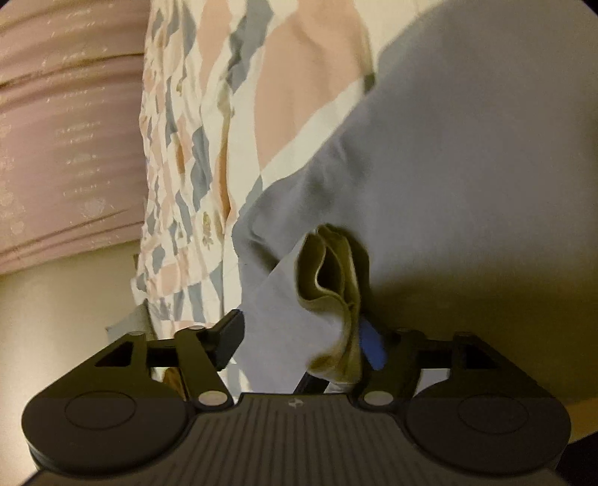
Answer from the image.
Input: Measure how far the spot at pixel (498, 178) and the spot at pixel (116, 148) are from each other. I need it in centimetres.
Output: 207.7 centimetres
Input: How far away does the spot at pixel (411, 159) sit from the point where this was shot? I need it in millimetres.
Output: 124 millimetres
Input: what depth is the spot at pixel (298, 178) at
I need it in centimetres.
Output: 19.2 centimetres
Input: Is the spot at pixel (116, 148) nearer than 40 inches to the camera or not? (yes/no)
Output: no
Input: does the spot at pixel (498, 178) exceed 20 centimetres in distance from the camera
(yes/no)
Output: no
